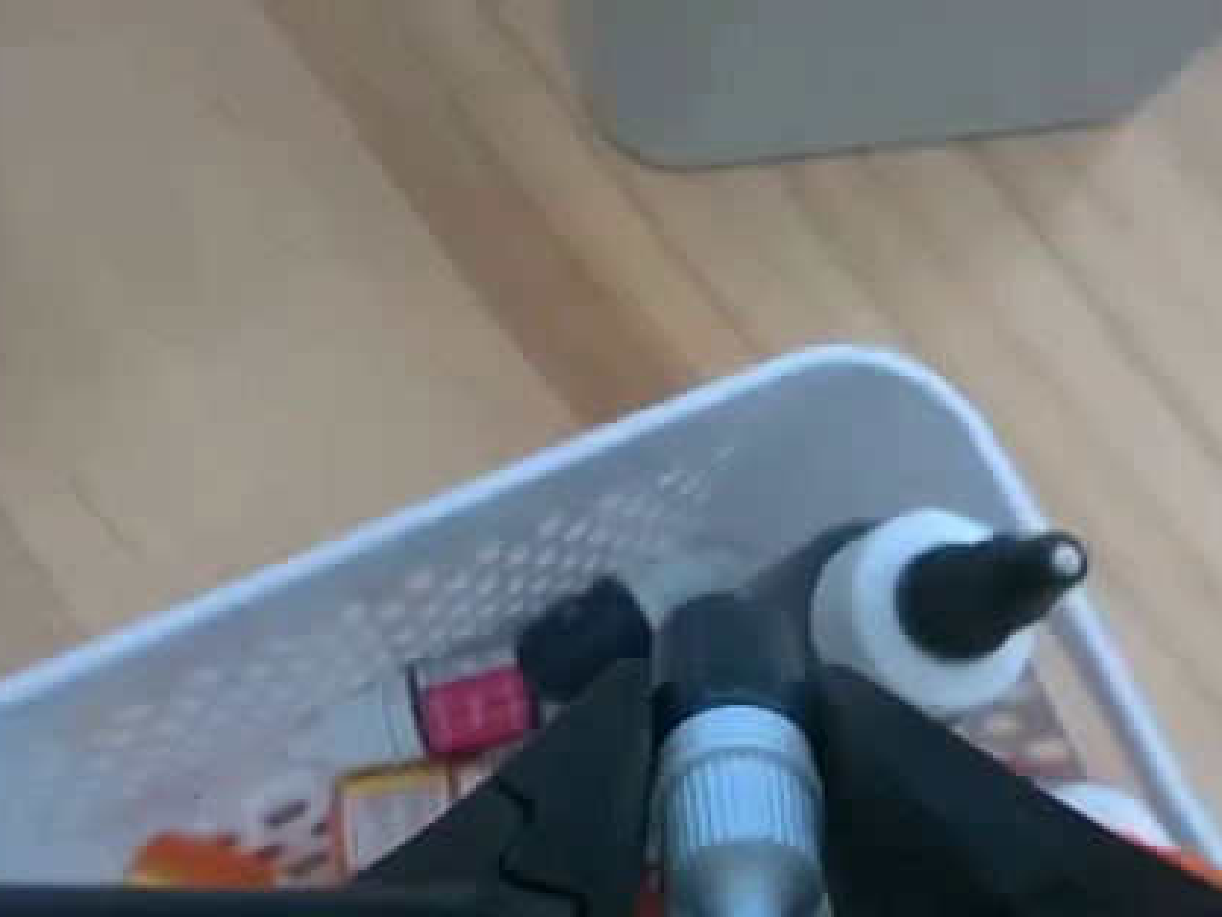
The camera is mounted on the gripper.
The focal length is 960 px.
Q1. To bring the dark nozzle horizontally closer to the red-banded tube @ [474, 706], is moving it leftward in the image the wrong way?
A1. no

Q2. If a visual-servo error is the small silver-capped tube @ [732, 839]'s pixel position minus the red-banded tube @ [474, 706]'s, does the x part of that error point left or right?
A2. right

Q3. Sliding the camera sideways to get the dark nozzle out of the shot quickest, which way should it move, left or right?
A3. left

